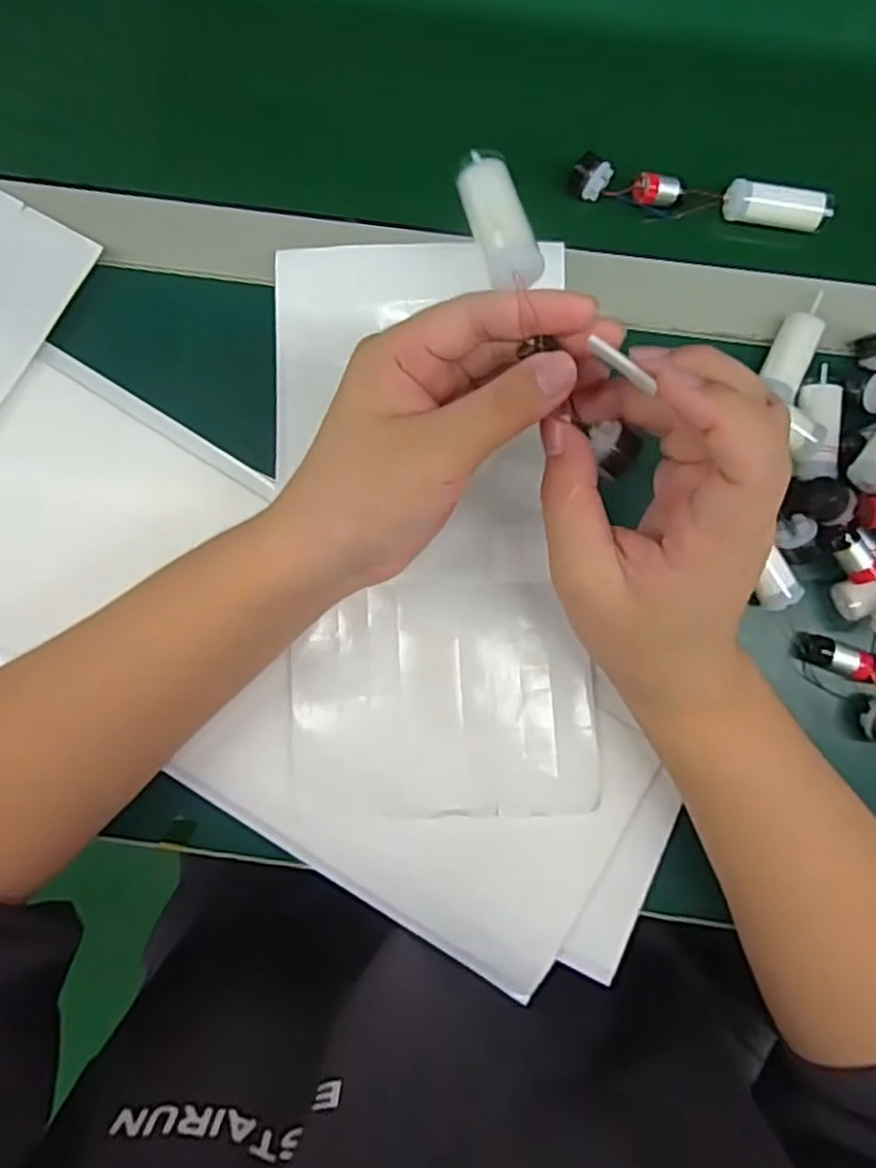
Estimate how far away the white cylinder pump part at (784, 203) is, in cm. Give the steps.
Opposite edges: (721, 198), (833, 215)
Actual size ~ 6.0 cm
Size in the image = sqrt((833 - 721)**2 + (215 - 198)**2) = 113 px
Focal length ~ 720 px
Distance = focal length * actual size / size in the image = 720 * 6.0 / 113 = 38.2 cm
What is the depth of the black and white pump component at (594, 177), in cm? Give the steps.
Opposite edges: (602, 158), (579, 201)
Actual size ~ 2.6 cm
Size in the image = sqrt((602 - 579)**2 + (201 - 158)**2) = 49 px
Distance = focal length * actual size / size in the image = 720 * 2.6 / 49 = 38.2 cm
